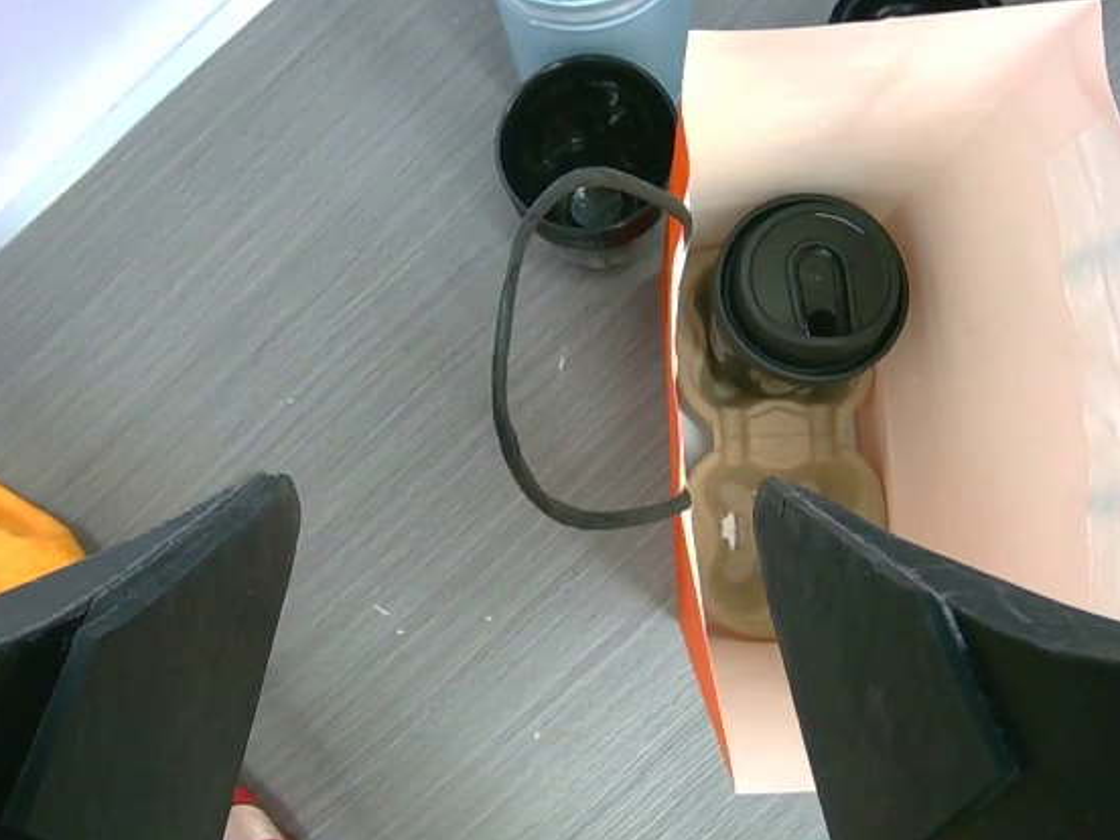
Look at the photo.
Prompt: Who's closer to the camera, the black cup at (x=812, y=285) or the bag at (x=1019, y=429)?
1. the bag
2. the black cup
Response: 1.

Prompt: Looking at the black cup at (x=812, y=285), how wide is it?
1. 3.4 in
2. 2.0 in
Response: 1.

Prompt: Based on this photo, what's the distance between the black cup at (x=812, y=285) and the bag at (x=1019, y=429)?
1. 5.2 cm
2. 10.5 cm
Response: 2.

